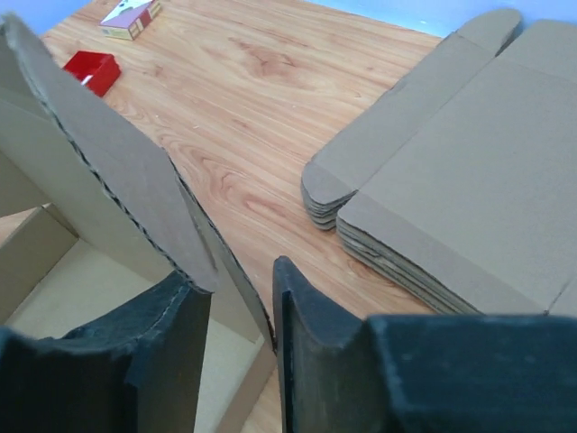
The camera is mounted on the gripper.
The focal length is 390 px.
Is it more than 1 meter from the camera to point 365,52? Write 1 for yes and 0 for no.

0

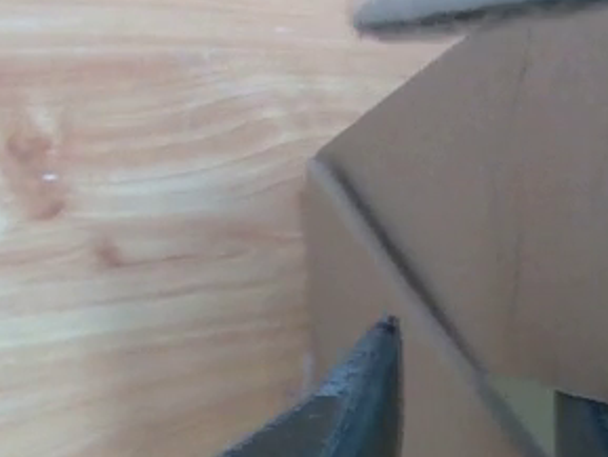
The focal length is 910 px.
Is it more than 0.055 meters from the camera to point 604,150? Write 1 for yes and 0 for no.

1

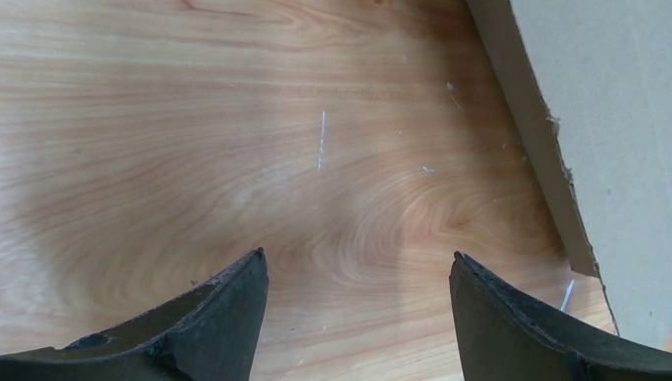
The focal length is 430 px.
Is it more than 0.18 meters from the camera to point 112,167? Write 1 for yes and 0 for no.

0

